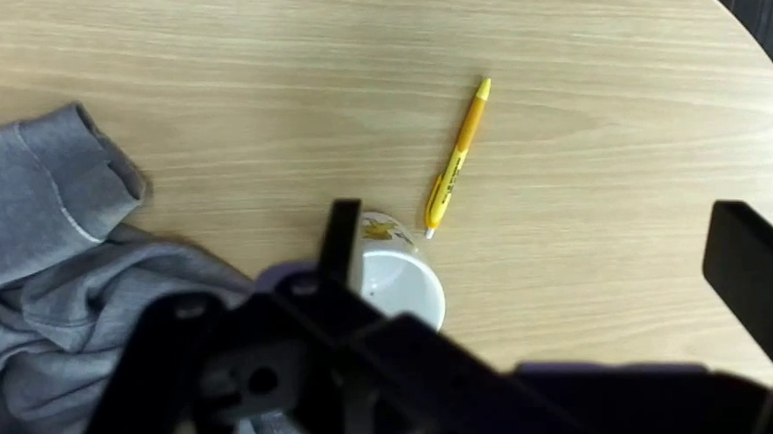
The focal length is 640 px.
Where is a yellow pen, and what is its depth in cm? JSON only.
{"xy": [444, 185], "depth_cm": 50.0}
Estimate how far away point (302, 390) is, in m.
0.117
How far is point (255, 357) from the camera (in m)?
0.112
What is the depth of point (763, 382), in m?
0.637
